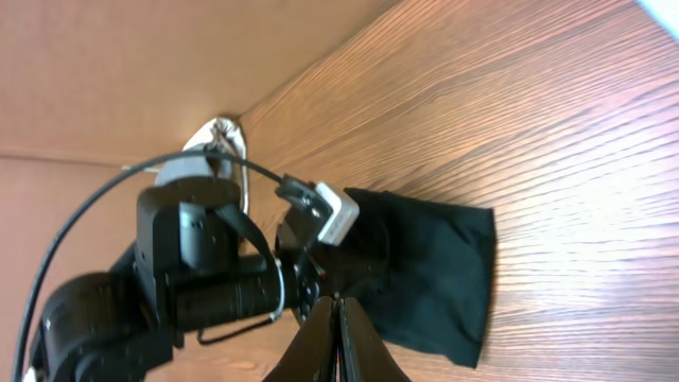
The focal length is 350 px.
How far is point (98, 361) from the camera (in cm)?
20.9
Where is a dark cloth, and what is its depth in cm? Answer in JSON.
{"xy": [425, 302], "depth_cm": 42.5}
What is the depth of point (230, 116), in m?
0.799
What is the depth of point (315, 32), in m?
0.568
